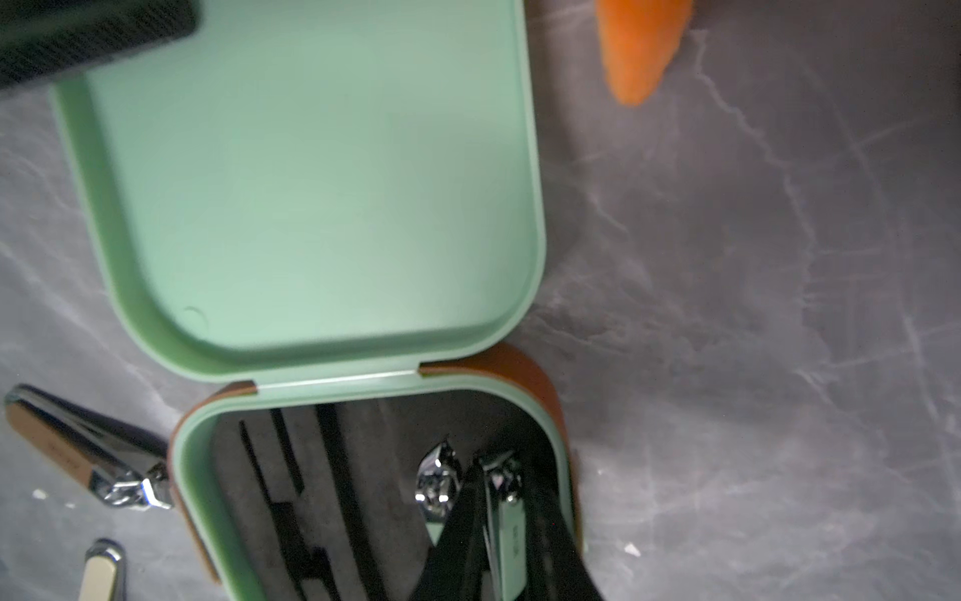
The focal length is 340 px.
**Work out how the tool tip must move in its own frame to touch the mint-handled clipper located at [512, 536]. Report lengths in cm. Round it.**
Right 1 cm, down 0 cm, back 1 cm

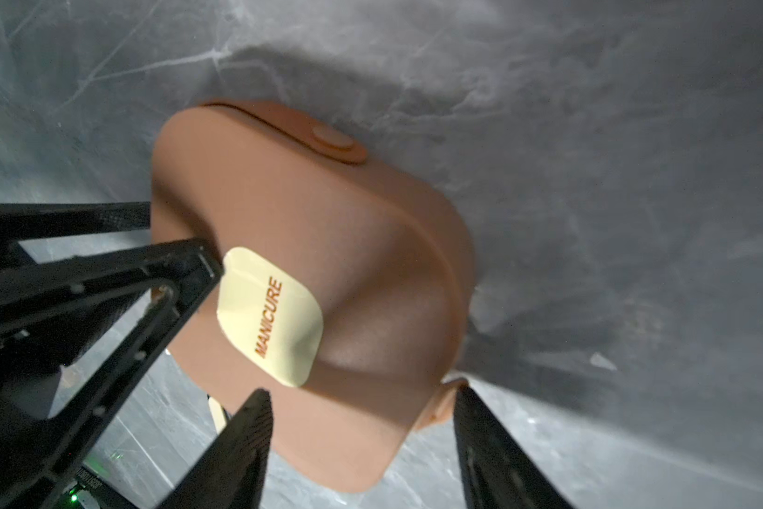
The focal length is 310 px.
**Work out how the tool tip must move in its own frame to touch the snap button located at [330, 139]. Report lengths in cm. Round it.**
Left 1 cm, up 7 cm, forward 2 cm

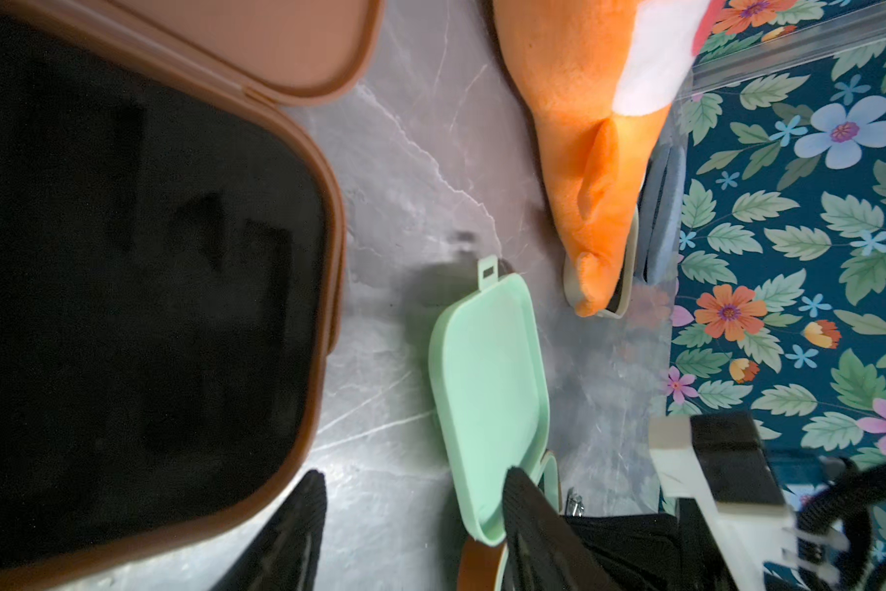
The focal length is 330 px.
**Work out how the tool tip must move in its own frame to touch the open brown case located at [334, 230]. Report lengths in cm. Round it.**
Left 3 cm, up 6 cm, forward 4 cm

